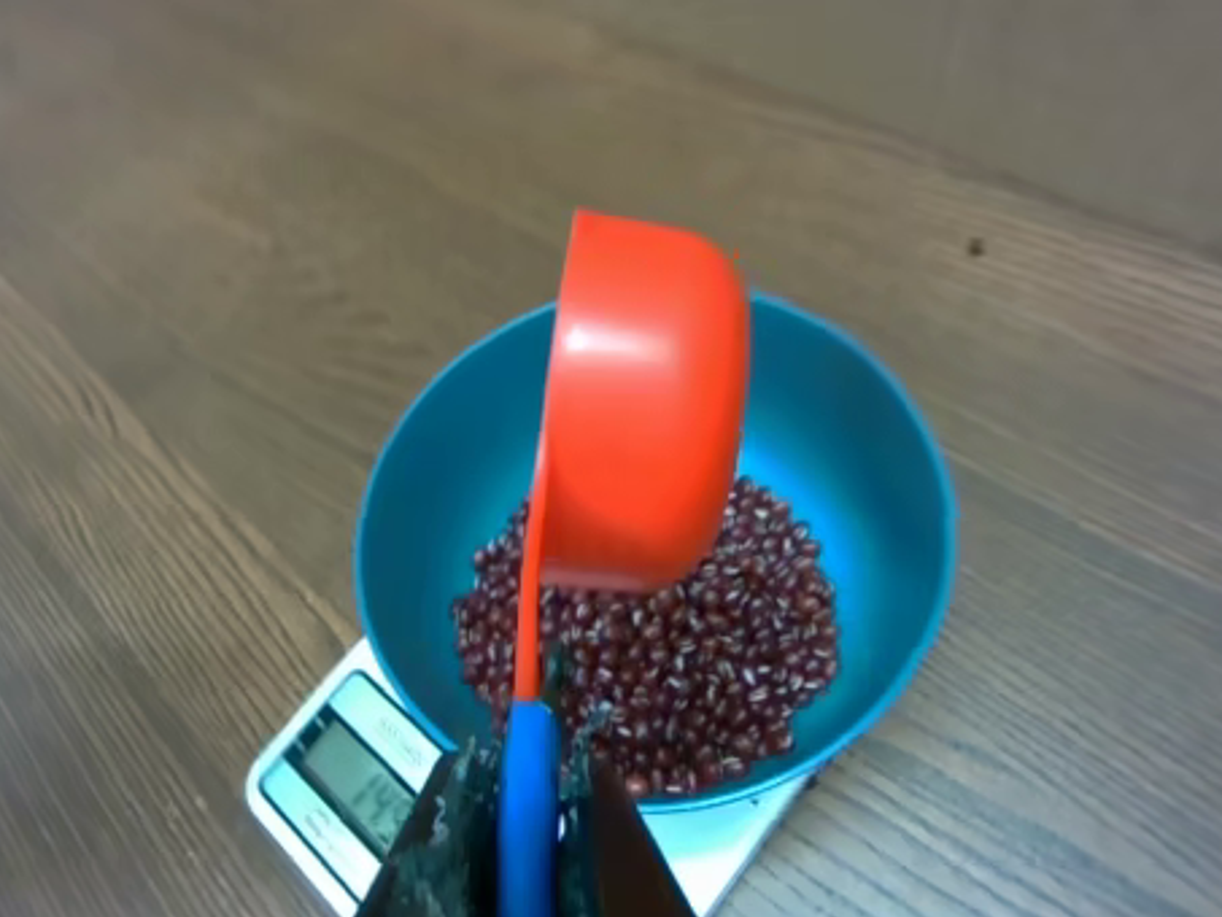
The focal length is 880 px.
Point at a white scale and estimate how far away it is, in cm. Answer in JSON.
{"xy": [335, 780], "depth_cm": 31.4}
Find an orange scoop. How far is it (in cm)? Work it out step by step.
Position in the image: (648, 354)
Edges: (536, 453), (732, 479)
Span in the image = sqrt((732 - 536)^2 + (479 - 453)^2) = 198 px
True span: about 3.0 cm
Depth = focal length * true span / span in the image = 880 * 3.0 / 198 = 13.3 cm
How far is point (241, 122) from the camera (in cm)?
59.0
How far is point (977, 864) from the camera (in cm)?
27.9
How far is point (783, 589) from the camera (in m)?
0.29
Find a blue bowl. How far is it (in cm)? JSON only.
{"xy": [840, 449], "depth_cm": 28.8}
